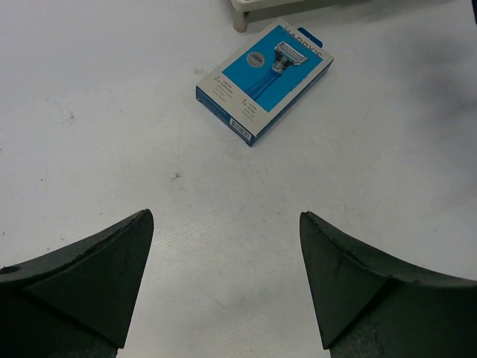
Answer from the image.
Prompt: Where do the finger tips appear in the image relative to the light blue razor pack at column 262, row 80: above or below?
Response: In the image, the finger tips are below the light blue razor pack at column 262, row 80.

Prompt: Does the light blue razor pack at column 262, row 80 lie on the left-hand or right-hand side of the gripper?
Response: For the light blue razor pack at column 262, row 80, it's right.

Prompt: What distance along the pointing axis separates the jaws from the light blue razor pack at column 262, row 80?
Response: It's 12 in.

